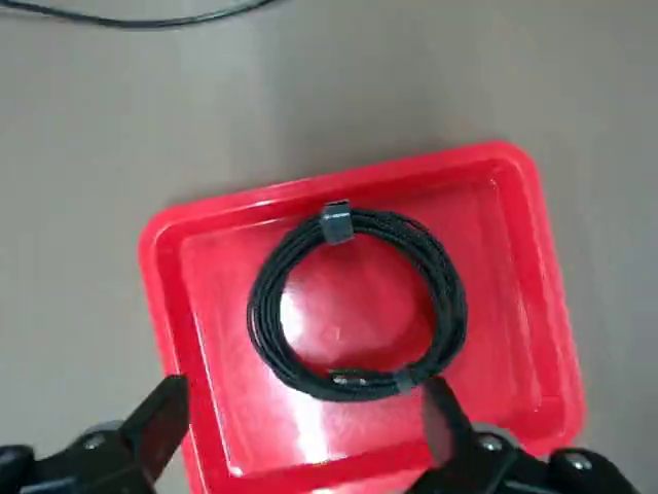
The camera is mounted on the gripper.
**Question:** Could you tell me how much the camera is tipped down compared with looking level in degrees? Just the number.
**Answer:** 89

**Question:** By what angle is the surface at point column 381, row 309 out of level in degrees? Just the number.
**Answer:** 1

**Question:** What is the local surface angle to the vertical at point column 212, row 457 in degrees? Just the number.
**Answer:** 22

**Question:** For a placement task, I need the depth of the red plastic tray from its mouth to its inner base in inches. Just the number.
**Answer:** 1.2

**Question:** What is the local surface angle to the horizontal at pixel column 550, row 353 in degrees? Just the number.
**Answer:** 68

